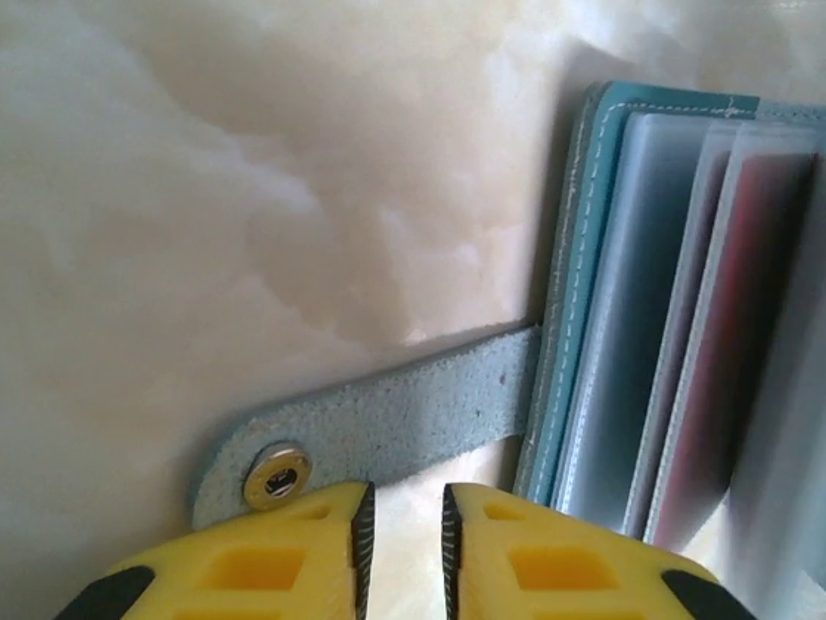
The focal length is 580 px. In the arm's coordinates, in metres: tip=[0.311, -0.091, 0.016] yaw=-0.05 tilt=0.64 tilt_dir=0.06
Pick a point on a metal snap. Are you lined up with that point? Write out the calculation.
Metal snap: pixel (278, 473)
Where the gripper would land if lowered straight down: (391, 494)
Gap right in the picture ~ -0.020 m
Gap up in the picture ~ 0.015 m
Picture right, in the arm's axes = (cos(yaw), sin(yaw)) = (cos(-0.05), sin(-0.05)) = (0.999, -0.050)
Picture up, in the arm's axes = (-sin(yaw), cos(yaw)) = (0.050, 0.999)
Move = gap right * picture right + gap up * picture up = -0.020 * (0.999, -0.050) + 0.015 * (0.050, 0.999) = (-0.019, 0.016) m
Goal = tip + move = (0.311, -0.091) + (-0.019, 0.016) = (0.292, -0.075) m
Length of the move = sqrt((-0.019)**2 + 0.016**2) = 0.025 m
Lined up (within 0.02 m)? 0.025 >= 0.02, so no
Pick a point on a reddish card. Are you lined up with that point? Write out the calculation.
Reddish card: pixel (751, 322)
Where the gripper would land if lowered straight down: (391, 494)
Gap right in the picture ~ 0.071 m
Gap up in the picture ~ 0.021 m
Picture right, in the arm's axes = (cos(yaw), sin(yaw)) = (cos(-0.05), sin(-0.05)) = (0.999, -0.050)
Picture up, in the arm's axes = (-sin(yaw), cos(yaw)) = (0.050, 0.999)
Move = gap right * picture right + gap up * picture up = 0.071 * (0.999, -0.050) + 0.021 * (0.050, 0.999) = (0.072, 0.017) m
Goal = tip + move = (0.311, -0.091) + (0.072, 0.017) = (0.383, -0.074) m
Length of the move = sqrt(0.072**2 + 0.017**2) = 0.074 m
Lined up (within 0.02 m)? 0.074 >= 0.02, so no
